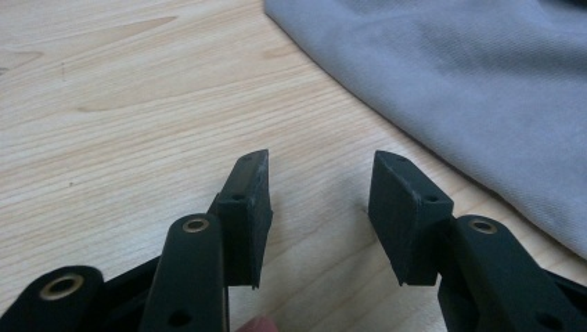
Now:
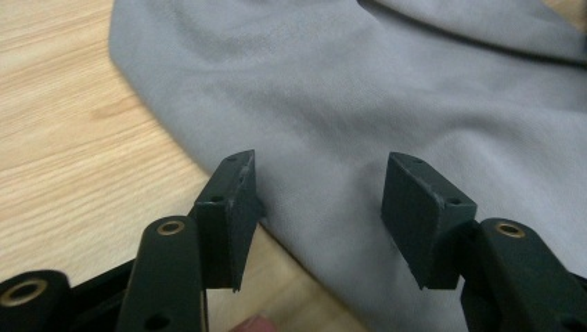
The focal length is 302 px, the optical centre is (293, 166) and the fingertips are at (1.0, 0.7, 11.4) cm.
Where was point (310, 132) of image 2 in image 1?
[453, 71]
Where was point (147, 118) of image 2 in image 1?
[308, 60]
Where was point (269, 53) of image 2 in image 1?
[414, 8]
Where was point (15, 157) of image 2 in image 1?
[207, 81]
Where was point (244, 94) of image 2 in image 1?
[397, 34]
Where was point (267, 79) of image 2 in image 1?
[421, 22]
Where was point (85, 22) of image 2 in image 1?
out of view
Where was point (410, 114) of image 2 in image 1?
[558, 54]
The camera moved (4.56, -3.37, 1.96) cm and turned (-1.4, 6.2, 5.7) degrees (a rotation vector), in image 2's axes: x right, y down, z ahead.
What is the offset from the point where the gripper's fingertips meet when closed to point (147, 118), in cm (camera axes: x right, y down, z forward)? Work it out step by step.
In image 1: (308, 60)
Lens distortion: small
Without the rotation = (308, 60) rotated by (1.4, -6.2, -5.7) degrees = (264, 52)
Parallax in x = 264 - 147 = 117 px
Pixels from centre = 264 - 293 = -29 px
Depth = (focal length * move right - pixels from centre * move ahead) / parallax = (302 * 4.56 - (-29) * 1.96) / 117 = (1377.12 - (-56.84)) / 117 = 1433.96 / 117 = 12.3 cm
Right of the camera = (x - centre x) * depth / focal length = (147 - 293) * 12.3 / 302 = -5.9 cm
Down from the camera = (y - centre y) * depth / focal length = (118 - 166) * 12.3 / 302 = -2.0 cm
From the fingertips = (right, down, depth) - fingertips = (-5.9, -2.0, 12.3) - (1.0, 0.7, 11.4) = (-6.9, -2.7, 0.9) cm
Between the fingers? no
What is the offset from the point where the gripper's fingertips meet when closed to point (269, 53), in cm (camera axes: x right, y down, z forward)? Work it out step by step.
In image 1: (414, 8)
Lens distortion: small
Without the rotation = (414, 8) rotated by (1.4, -6.2, -5.7) degrees = (363, -5)
Parallax in x = 363 - 269 = 94 px
Pixels from centre = 363 - 293 = 70 px
Depth = (focal length * move right - pixels from centre * move ahead) / parallax = (302 * 4.56 - 70 * 1.96) / 94 = (1377.12 - 137.2) / 94 = 1239.92 / 94 = 13.2 cm
Right of the camera = (x - centre x) * depth / focal length = (269 - 293) * 13.2 / 302 = -1.0 cm
Down from the camera = (y - centre y) * depth / focal length = (53 - 166) * 13.2 / 302 = -4.9 cm
From the fingertips = (right, down, depth) - fingertips = (-1.0, -4.9, 13.2) - (1.0, 0.7, 11.4) = (-2.0, -5.6, 1.8) cm
Between the fingers? no
